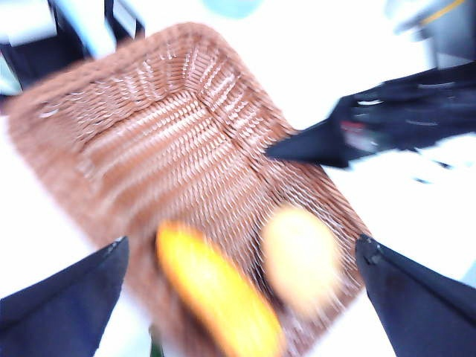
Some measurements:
Q: Could you work out how far sideways the hand has to go to line up with the basket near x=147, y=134 in cm?
A: left 9.4 centimetres
Q: Quick check: fingertips to the basket, along the approach axis, how far in cm?
A: 21.0 centimetres
